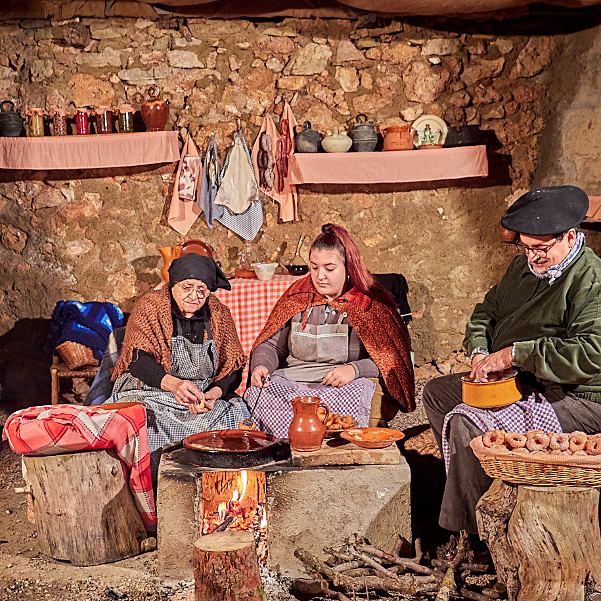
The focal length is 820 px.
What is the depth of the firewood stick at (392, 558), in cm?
332.6
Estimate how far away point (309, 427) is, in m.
3.50
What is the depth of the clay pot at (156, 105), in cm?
625.8
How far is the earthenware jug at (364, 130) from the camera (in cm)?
632.8
